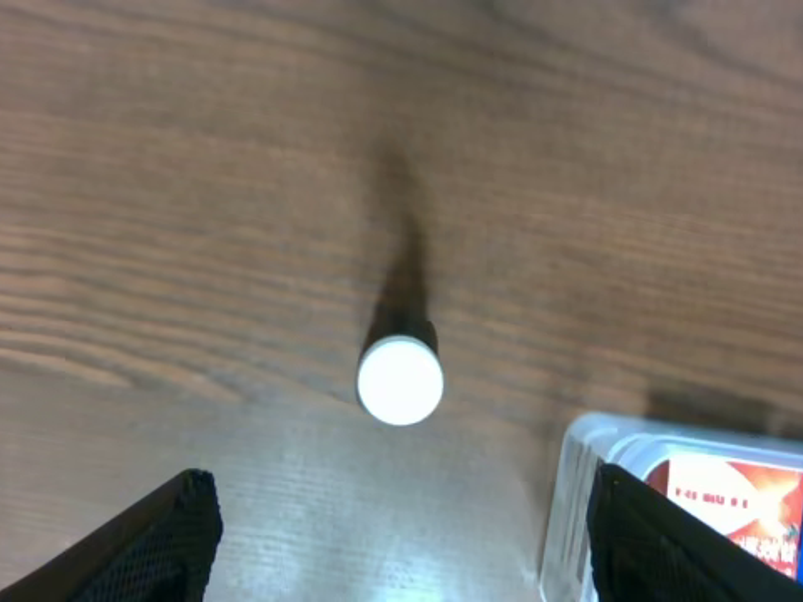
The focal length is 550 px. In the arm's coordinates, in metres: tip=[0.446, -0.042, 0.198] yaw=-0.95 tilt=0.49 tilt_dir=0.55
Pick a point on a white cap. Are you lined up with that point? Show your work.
White cap: pixel (398, 373)
Where the gripper would land: (377, 409)
Gap right in the picture ~ 0.007 m
Gap up in the picture ~ 0.012 m
Picture right, in the arm's axes = (cos(yaw), sin(yaw)) = (cos(-0.95), sin(-0.95)) = (0.582, -0.813)
Picture up, in the arm's axes = (-sin(yaw), cos(yaw)) = (0.813, 0.582)
Move = gap right * picture right + gap up * picture up = 0.007 * (0.582, -0.813) + 0.012 * (0.813, 0.582) = (0.014, 0.001) m
Goal = tip + move = (0.446, -0.042) + (0.014, 0.001) = (0.460, -0.041) m
Distance to move = sqrt(0.014**2 + 0.001**2) = 0.014 m
Lined up (within 0.02 m)? 0.014 < 0.02, so yes
